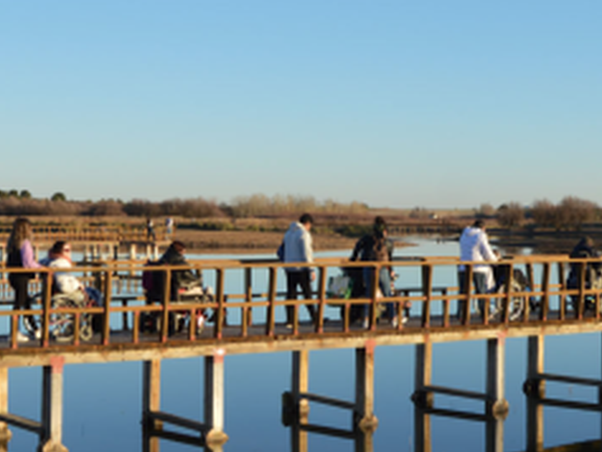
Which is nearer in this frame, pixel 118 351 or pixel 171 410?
pixel 118 351

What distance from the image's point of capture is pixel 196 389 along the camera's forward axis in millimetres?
27736

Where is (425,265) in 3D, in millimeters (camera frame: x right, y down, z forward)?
(1976, 625, 19898)

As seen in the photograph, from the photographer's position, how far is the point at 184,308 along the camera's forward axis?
1770 centimetres

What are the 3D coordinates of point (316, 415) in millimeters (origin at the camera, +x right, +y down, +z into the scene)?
(286, 3613, 23950)

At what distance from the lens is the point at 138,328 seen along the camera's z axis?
18.2 metres

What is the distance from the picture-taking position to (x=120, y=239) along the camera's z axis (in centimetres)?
6368

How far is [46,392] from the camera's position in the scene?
17.7 m

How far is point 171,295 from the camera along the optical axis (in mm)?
19648

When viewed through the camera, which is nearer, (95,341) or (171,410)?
(95,341)

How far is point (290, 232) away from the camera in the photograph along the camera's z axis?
64.9 ft

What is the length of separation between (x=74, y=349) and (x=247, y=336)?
2.76 metres

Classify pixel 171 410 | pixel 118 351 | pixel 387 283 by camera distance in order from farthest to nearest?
1. pixel 171 410
2. pixel 387 283
3. pixel 118 351

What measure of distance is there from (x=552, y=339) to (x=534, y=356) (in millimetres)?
12922

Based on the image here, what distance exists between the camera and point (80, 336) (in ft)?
56.9

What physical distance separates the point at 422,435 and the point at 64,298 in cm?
753

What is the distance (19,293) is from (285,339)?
4.04m

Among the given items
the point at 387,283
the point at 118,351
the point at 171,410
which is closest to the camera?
the point at 118,351

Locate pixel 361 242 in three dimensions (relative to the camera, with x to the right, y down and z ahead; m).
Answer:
(0.96, 0.26, 19.74)

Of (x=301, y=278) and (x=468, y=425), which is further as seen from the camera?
(x=468, y=425)

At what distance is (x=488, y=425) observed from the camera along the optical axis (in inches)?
836

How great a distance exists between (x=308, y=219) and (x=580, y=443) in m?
6.94

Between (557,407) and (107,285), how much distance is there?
12.0 meters
